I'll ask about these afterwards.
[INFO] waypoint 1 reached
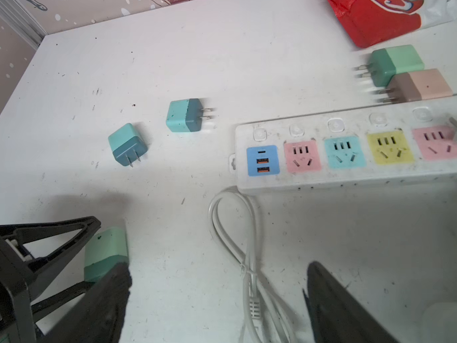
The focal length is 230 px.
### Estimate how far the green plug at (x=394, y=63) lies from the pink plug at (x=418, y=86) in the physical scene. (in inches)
Around 1.5 inches.

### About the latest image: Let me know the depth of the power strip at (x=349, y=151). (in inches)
Looks like 9.2 inches.

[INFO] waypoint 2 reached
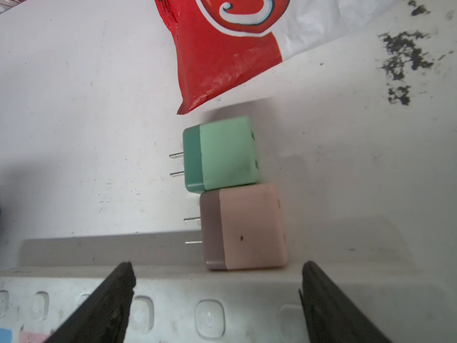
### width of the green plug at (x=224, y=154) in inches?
1.8 inches or so.

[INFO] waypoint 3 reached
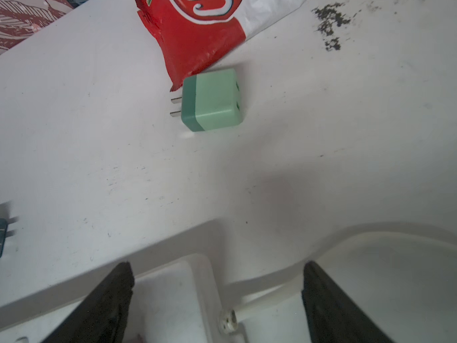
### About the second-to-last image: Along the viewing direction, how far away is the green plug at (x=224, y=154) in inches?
Close to 5.4 inches.

